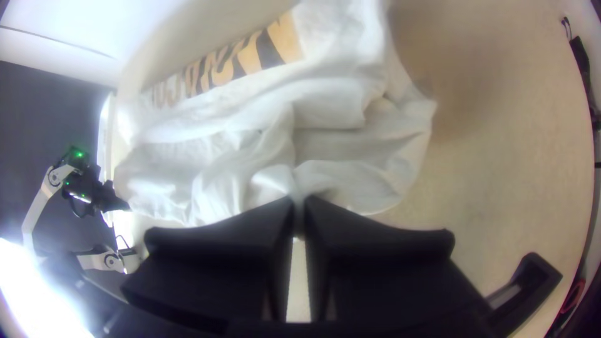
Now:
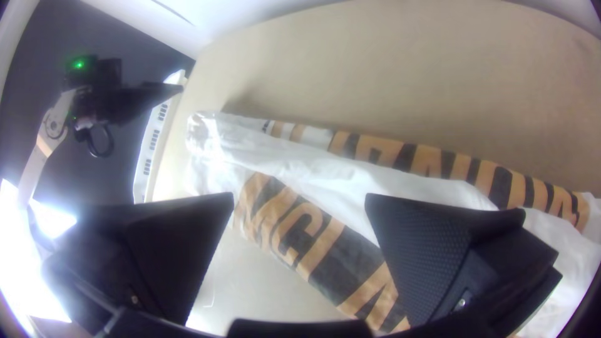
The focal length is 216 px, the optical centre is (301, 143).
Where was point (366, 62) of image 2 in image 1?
[190, 33]
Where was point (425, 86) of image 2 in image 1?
[211, 29]
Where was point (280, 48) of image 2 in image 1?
[159, 48]
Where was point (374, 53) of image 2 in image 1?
[193, 27]
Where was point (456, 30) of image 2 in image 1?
out of view
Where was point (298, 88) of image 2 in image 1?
[165, 64]
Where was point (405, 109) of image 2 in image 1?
[203, 45]
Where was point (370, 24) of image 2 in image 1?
[194, 12]
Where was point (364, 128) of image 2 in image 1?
[188, 64]
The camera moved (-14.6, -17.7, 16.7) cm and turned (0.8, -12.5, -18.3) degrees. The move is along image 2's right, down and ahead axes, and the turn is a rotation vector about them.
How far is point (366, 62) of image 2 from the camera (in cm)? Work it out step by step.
In image 1: (190, 33)
Lens distortion: too large to triangulate
Depth ≈ 23.9 cm
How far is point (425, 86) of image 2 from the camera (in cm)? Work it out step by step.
In image 1: (211, 29)
Lens distortion: too large to triangulate
Depth ≈ 18.9 cm
